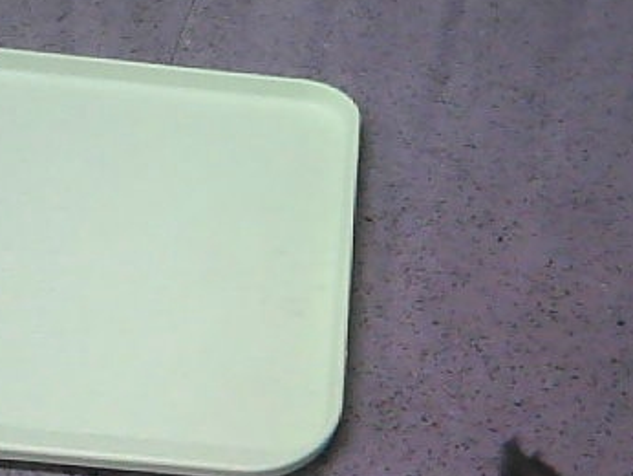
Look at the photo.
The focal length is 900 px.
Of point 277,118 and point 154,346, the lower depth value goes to point 154,346.
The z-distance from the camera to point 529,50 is 58 centimeters.
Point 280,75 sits 54 centimeters from the camera.
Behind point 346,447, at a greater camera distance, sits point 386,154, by 15 centimeters.
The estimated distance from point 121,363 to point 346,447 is 10 centimeters.
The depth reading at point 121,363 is 36 centimeters.
